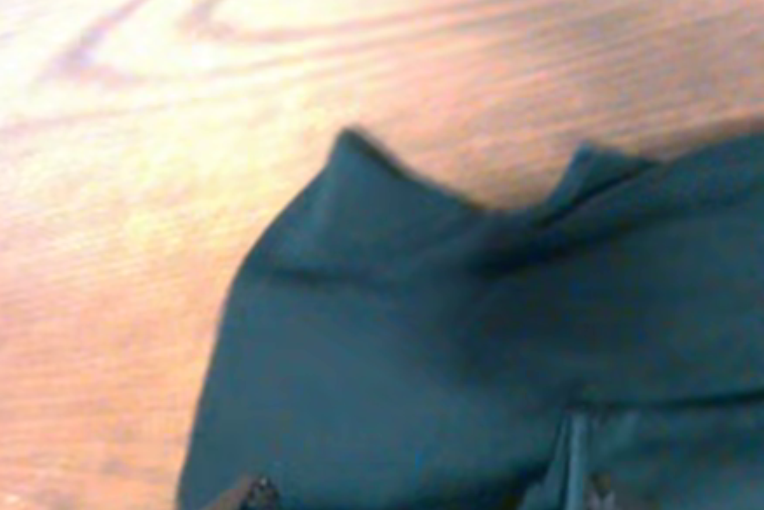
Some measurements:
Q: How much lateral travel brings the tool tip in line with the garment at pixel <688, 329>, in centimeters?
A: 10.1 right
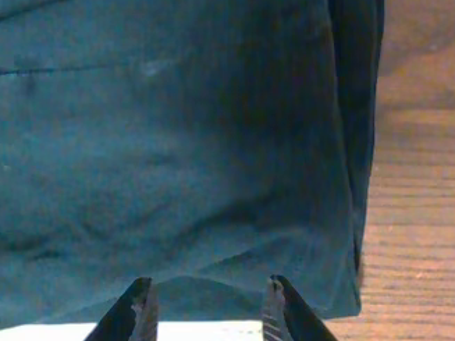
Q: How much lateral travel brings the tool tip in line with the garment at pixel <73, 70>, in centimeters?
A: 5.0 left
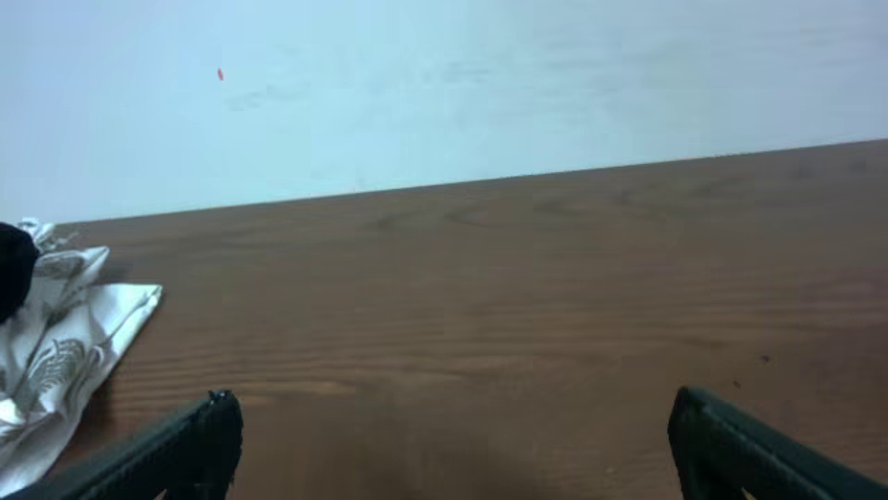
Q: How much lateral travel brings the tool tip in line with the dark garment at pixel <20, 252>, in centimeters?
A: 30.2 left
